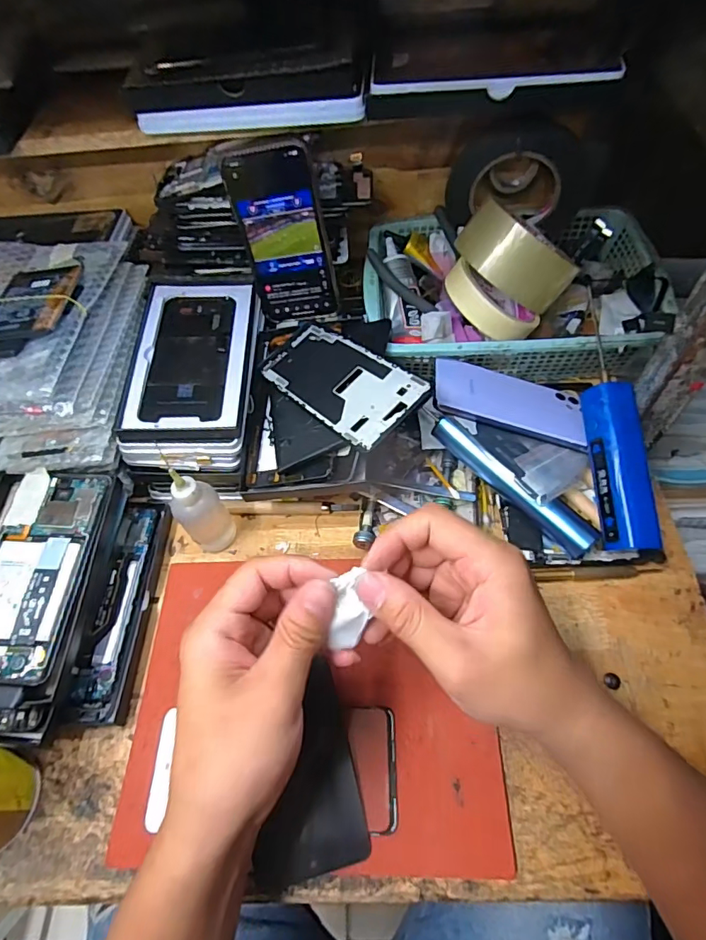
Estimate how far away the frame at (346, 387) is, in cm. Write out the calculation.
Edge pixels: (291, 339), (400, 422)
Physical size ≈ 11.3 cm
Size in the image = √((400 - 291)² + (422 - 339)²) = 137 px
Focal length ≈ 490 px
Distance from the camera = focal length × physical size / size in the image = 490 × 11.3 / 137 = 40.4 cm
